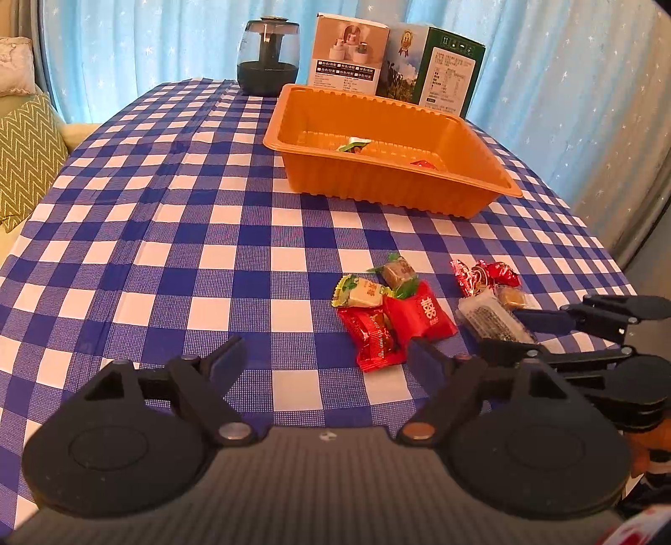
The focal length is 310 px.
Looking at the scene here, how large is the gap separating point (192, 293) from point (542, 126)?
3.388ft

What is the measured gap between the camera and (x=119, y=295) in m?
0.192

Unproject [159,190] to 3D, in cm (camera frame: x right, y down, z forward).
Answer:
(-17.3, -7.8, 28.5)

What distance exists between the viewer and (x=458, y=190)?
0.967ft

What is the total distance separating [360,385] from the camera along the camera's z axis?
18.1 centimetres

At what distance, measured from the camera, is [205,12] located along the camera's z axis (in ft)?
2.092

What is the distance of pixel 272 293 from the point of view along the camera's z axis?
221 mm

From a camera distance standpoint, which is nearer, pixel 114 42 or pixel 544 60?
pixel 544 60

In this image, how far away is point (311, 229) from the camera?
27.7cm

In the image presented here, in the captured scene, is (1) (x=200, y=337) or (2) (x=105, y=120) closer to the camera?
(1) (x=200, y=337)

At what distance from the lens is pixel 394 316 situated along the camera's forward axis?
0.191 meters

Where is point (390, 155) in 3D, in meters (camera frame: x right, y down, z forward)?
(0.089, -0.153, 0.412)

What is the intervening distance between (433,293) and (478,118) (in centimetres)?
85.6

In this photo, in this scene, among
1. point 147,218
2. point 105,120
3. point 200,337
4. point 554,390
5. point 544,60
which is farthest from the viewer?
point 105,120

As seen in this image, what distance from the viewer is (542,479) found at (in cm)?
3.7

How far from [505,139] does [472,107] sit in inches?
5.89

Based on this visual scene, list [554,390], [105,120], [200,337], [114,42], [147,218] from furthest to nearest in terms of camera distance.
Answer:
[105,120] > [114,42] > [147,218] > [200,337] > [554,390]

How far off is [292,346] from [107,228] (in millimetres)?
202

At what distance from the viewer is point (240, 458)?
0.051 metres

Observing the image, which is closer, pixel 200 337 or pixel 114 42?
pixel 200 337

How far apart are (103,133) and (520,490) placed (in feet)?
1.839

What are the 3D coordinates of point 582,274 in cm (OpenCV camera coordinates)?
(33.6, 1.2, 30.9)

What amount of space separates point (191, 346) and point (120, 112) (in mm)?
510
